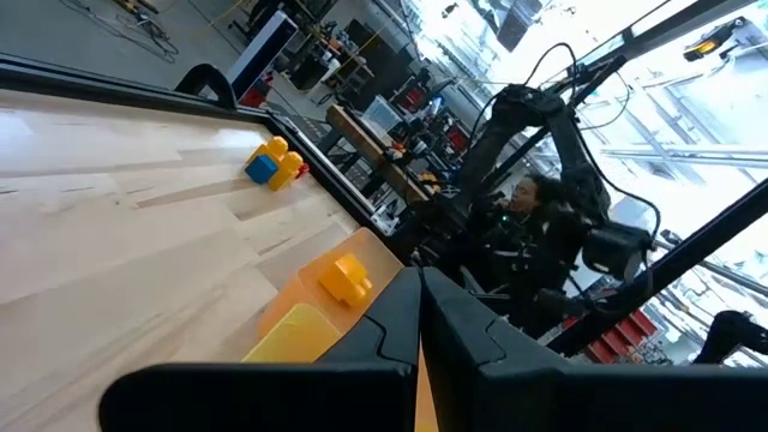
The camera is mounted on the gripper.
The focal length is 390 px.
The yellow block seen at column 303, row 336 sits 217 millimeters from the gripper's fingertips.
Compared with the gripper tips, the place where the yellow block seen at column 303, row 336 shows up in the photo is lower.
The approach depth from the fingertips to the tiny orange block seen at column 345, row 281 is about 326 millimeters.
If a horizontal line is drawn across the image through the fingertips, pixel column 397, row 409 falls below it.
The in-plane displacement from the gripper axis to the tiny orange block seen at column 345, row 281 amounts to 62 millimeters to the left and 178 millimeters down.
